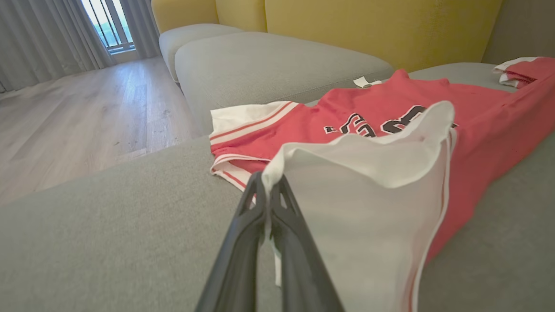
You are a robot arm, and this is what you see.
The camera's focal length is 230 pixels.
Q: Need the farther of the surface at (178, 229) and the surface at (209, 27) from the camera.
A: The surface at (209, 27)
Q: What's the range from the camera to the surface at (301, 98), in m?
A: About 0.57 m
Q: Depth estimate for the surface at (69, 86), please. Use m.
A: About 2.26 m
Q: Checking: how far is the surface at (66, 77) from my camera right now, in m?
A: About 2.68 m
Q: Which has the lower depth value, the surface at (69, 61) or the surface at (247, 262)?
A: The surface at (247, 262)
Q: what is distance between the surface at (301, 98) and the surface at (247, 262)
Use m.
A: About 0.54 m
